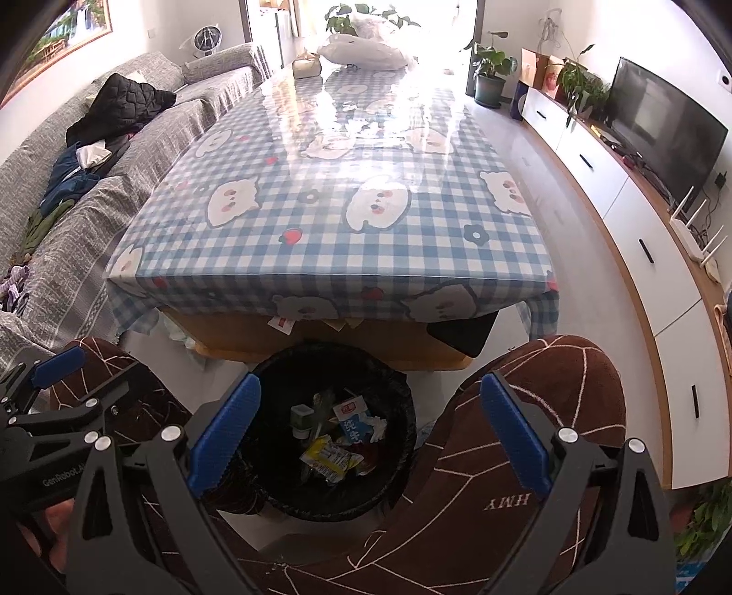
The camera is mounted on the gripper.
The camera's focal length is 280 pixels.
Calculate the distance from pixel x=208, y=259 to pixel x=599, y=375. [cm] Roughly is fine. Tell me briefly.
It's about 39 cm.

How much distance separates the camera from pixel x=540, y=95? [cm] Roughly is fine. Tell me briefly.
Depth: 119 cm.

Which is the far one, pixel x=400, y=364 or pixel x=208, y=259? Tell me briefly.
pixel x=400, y=364

What's the distance to pixel x=599, y=375 from the camera position? [cm] Roughly is fine. Tell me briefly.
The camera is 15 cm from pixel x=599, y=375.

